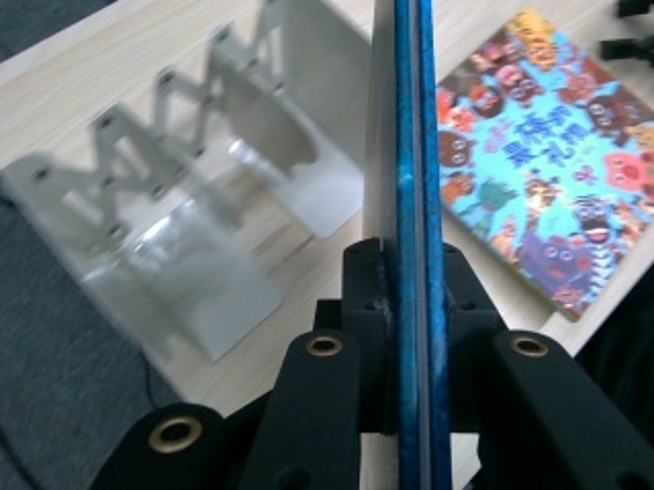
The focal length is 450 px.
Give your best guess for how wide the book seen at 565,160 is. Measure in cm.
25.6 centimeters
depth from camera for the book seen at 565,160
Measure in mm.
461 millimeters
